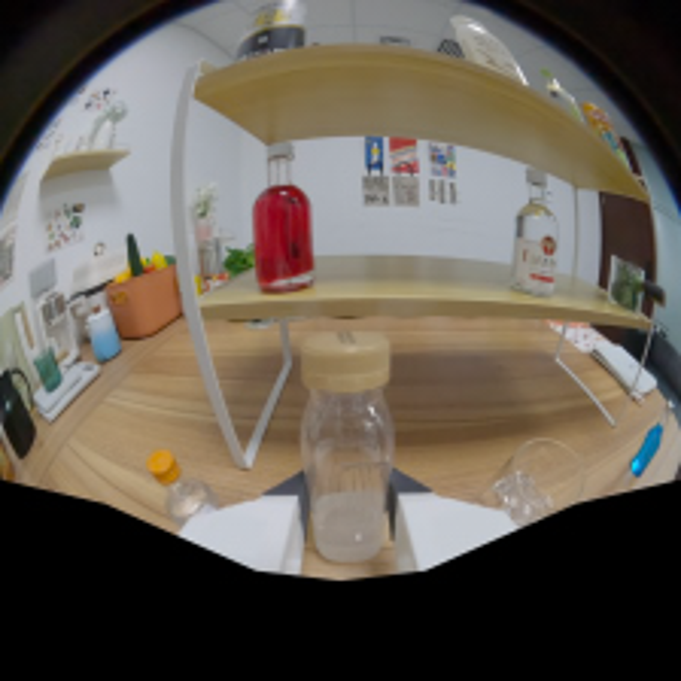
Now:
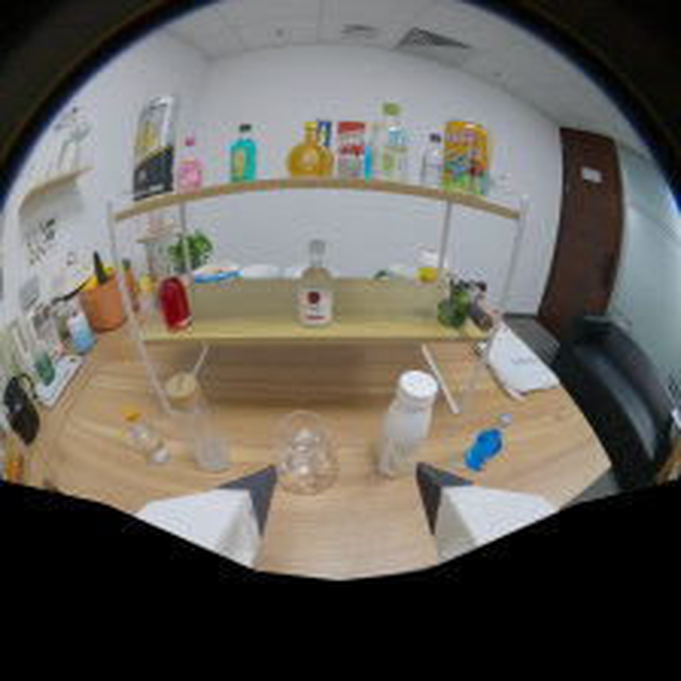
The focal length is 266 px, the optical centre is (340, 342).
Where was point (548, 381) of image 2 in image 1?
[652, 382]
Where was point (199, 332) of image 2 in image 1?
[341, 293]
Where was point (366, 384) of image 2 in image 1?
[526, 402]
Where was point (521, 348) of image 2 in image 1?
[625, 354]
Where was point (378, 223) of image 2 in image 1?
[438, 245]
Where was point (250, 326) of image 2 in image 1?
[445, 289]
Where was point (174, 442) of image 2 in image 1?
hidden
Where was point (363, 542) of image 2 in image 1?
out of view
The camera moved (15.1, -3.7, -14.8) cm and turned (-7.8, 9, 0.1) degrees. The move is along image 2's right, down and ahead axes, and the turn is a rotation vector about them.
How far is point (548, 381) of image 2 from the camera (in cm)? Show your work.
Same point in image 1: (652, 382)
Lens distortion: too large to triangulate
Depth by eye ≈ 45.5 cm
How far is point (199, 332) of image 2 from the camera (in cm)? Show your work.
Same point in image 1: (341, 293)
Lens distortion: too large to triangulate
Depth by eye ≈ 29.5 cm
